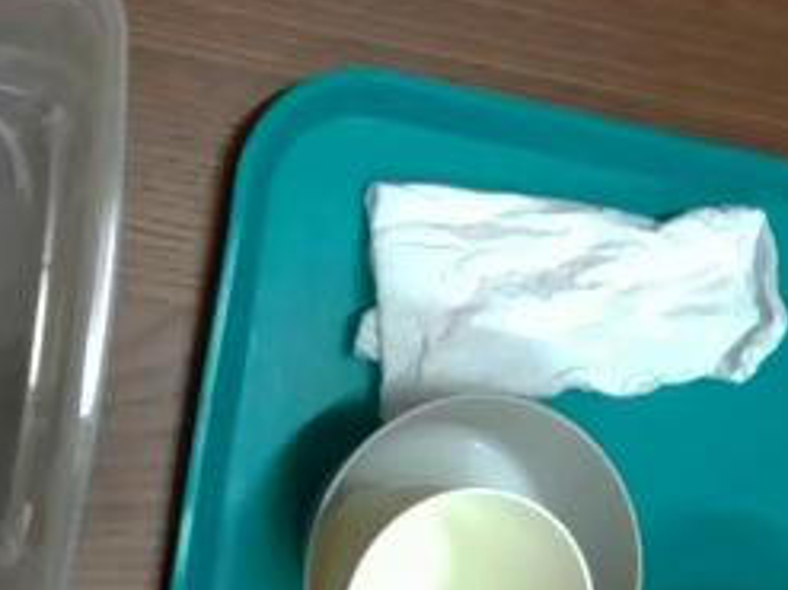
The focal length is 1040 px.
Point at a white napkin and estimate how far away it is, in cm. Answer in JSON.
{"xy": [547, 295], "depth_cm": 38.6}
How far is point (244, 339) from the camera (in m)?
0.371
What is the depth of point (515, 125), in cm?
38.6
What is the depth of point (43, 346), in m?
0.358
